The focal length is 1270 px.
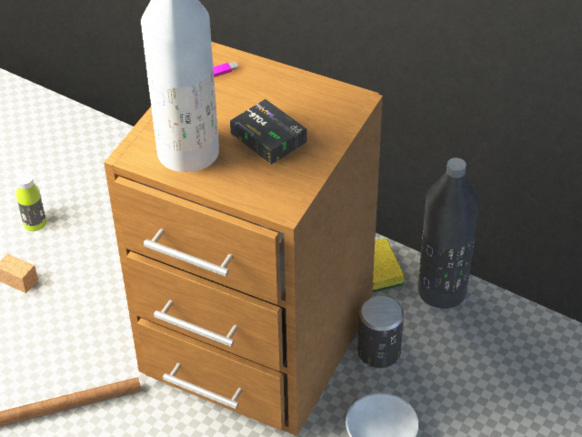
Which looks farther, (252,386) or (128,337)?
(128,337)

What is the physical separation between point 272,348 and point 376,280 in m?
0.404

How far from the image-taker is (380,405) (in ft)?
6.807

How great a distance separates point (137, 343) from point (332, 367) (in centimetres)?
32.6

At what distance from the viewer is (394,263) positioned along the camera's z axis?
7.452 feet

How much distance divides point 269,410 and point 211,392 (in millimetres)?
97

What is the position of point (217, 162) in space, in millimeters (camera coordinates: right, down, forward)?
(-103, -79, 1787)

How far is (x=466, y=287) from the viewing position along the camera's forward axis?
2221mm

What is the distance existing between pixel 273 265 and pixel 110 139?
2.918 ft

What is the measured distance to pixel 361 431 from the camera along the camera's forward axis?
2052 millimetres

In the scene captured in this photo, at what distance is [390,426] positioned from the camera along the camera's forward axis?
81.06 inches

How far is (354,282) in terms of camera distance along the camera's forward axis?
207.3 cm

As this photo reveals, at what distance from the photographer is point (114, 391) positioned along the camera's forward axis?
209.2cm

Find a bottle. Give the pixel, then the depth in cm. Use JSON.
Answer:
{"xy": [30, 203], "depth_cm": 232.0}

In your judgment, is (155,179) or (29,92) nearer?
(155,179)

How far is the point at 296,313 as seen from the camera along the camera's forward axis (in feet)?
6.000

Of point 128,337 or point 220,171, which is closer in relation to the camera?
point 220,171

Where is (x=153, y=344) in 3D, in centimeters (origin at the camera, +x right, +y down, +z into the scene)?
(-22.2, 20.3, 204.1)
